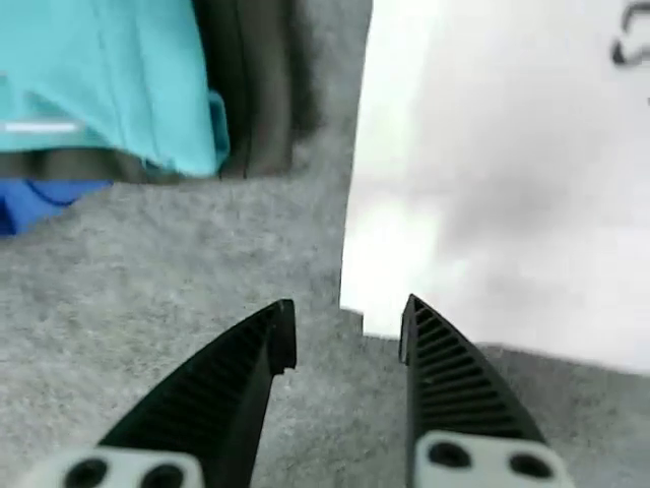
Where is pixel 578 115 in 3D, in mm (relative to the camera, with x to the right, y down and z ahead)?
(75, -35, 131)

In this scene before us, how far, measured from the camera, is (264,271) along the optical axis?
0.162m

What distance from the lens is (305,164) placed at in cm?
14.1

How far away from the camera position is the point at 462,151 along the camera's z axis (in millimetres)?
138

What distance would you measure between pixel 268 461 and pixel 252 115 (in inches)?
6.52

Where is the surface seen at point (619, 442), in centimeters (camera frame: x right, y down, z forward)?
(13.5, 9.0, 20.3)

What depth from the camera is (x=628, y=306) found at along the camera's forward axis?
0.163 m

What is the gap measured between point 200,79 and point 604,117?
11.1cm

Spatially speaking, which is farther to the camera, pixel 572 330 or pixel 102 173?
pixel 572 330

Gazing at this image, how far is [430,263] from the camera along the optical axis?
0.158 metres

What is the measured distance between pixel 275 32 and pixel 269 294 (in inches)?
3.55

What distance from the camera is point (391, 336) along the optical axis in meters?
0.175

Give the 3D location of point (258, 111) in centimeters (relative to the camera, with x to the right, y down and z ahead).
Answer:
(-1.4, -3.2, 11.7)

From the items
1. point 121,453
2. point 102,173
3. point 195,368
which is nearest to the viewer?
point 121,453

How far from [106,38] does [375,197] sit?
87mm

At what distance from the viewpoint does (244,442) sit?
0.300 feet

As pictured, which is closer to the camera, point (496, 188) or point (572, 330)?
point (496, 188)

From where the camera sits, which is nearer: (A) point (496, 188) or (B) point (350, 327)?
(A) point (496, 188)

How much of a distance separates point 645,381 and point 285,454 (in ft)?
0.505

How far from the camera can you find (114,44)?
87mm

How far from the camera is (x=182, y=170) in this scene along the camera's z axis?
0.113 metres

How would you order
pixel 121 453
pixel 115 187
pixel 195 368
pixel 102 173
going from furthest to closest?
pixel 115 187
pixel 102 173
pixel 195 368
pixel 121 453

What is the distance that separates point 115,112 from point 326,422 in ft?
0.514
